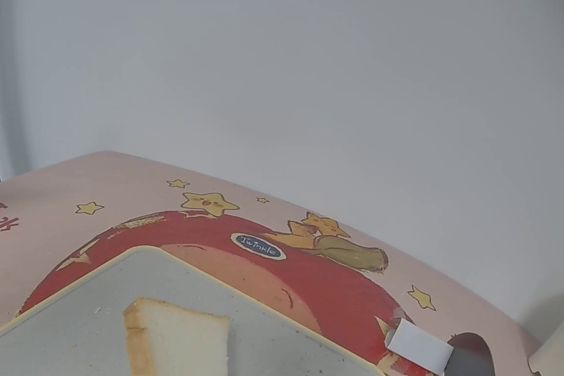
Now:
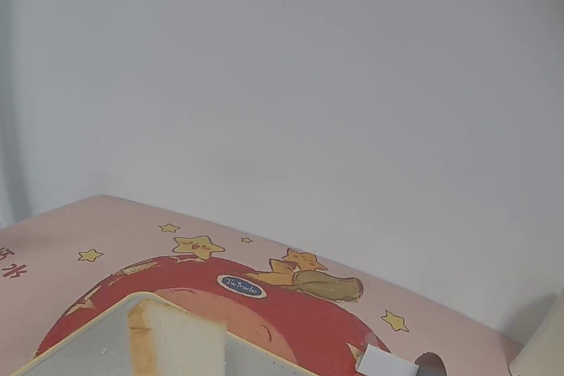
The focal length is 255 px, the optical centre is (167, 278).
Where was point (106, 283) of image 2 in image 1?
[105, 236]
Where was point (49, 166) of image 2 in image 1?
[51, 123]
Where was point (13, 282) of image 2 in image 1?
[3, 236]
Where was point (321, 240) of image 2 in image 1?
[344, 205]
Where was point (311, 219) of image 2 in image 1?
[334, 182]
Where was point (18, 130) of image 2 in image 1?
[20, 87]
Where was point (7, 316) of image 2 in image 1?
out of view
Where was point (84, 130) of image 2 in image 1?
[89, 83]
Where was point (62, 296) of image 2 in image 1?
[54, 249]
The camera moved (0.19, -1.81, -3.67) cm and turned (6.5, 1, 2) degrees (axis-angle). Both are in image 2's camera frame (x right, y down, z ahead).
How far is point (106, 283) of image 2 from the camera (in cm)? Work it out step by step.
In image 1: (105, 236)
Lens distortion: small
Without the rotation = (105, 236) rotated by (-6.5, -1, -2) degrees = (100, 267)
Parallax in y = 267 - 283 = -16 px
Pixels from centre = 267 - 278 = -11 px
Depth = (focal length * move down - pixels from centre * move ahead) / parallax = (255 * (-1.81) - (-11) * (-3.67)) / (-16) = (-461.55 - 40.37) / (-16) = -501.92 / (-16) = 31.4 cm
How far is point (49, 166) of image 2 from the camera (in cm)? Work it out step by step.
In image 1: (51, 123)
Lens distortion: too large to triangulate
Depth by eye: about 73.2 cm
